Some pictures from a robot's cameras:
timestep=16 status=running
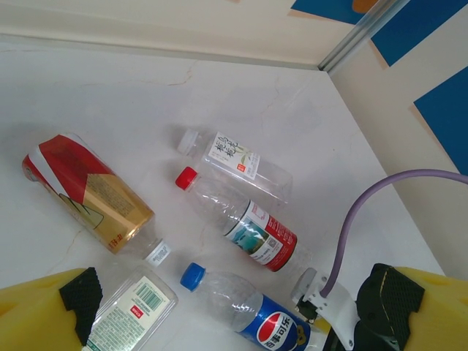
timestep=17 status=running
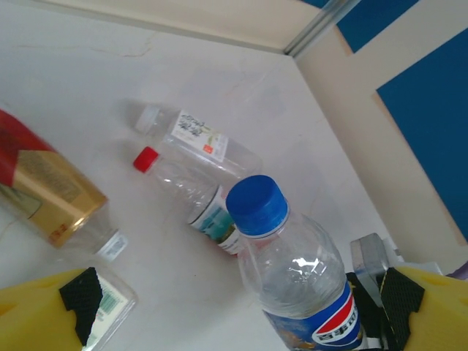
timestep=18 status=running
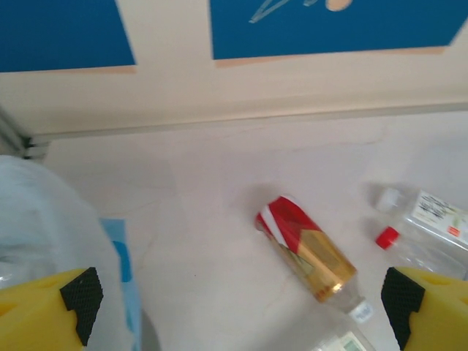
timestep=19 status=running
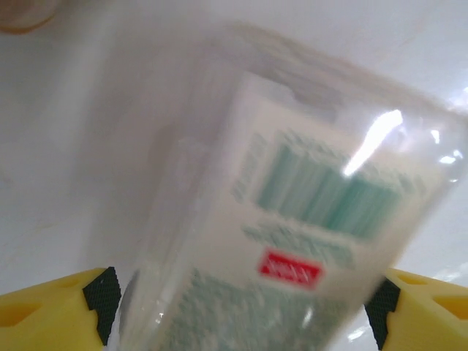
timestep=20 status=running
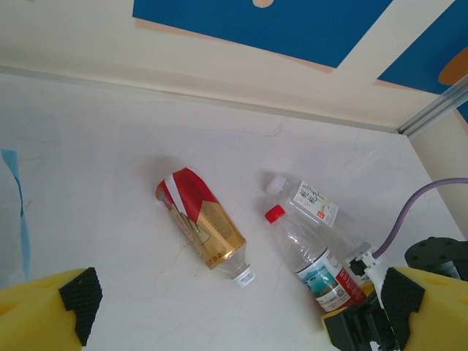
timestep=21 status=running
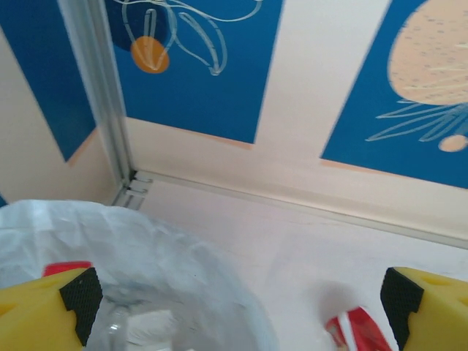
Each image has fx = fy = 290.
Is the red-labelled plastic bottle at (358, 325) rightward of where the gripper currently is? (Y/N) Y
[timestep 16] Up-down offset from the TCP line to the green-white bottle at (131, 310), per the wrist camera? Measured in the wrist cam image, the green-white bottle at (131, 310)'s vertical distance from the end effector's aim line is 16.1cm down.
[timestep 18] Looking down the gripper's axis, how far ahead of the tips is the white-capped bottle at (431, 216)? In the gripper's forward direction, the gap from the tips to the white-capped bottle at (431, 216) measures 27.0cm.
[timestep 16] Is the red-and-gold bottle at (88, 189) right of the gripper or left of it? Aligning the TCP with the red-and-gold bottle at (88, 189) requires a shift to the left.
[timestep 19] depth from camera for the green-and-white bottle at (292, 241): The green-and-white bottle at (292, 241) appears at a camera distance of 7.1cm.
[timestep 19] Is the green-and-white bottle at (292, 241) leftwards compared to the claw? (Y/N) N
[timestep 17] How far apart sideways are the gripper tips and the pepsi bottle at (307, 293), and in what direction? The side offset from the fingertips to the pepsi bottle at (307, 293) works out to 4.3cm to the right.
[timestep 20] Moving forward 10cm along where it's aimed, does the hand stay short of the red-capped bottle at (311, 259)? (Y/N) Y
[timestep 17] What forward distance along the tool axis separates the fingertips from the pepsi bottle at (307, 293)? Only counting the approach direction, the pepsi bottle at (307, 293) is forward of the fingertip plane by 5.9cm.
